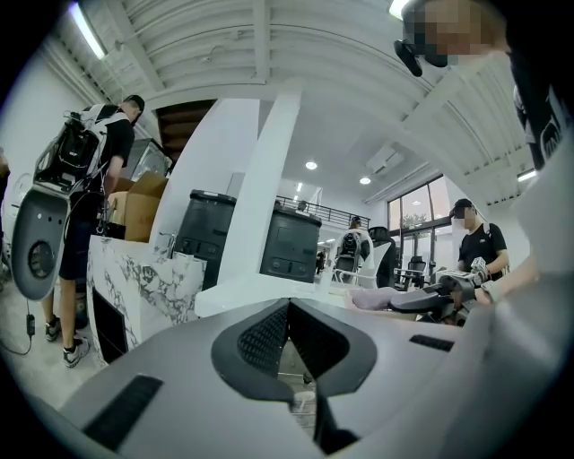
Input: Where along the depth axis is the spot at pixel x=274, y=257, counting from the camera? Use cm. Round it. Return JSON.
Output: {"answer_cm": 107}
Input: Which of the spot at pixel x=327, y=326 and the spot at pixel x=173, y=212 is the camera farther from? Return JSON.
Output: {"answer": "spot at pixel x=173, y=212"}
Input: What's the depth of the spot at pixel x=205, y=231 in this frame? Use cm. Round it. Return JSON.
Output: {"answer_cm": 107}
